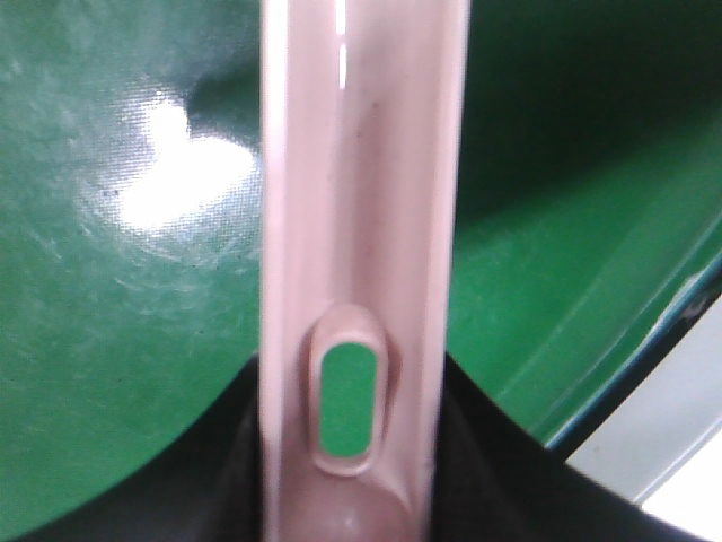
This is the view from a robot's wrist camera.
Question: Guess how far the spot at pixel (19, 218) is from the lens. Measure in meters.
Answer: 0.171

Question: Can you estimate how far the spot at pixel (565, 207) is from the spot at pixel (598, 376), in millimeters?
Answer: 68

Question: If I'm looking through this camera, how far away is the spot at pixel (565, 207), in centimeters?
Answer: 17.5

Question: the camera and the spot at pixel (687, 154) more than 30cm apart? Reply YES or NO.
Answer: NO

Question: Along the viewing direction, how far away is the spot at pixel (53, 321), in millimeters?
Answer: 189

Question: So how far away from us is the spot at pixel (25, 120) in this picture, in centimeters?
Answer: 15.9

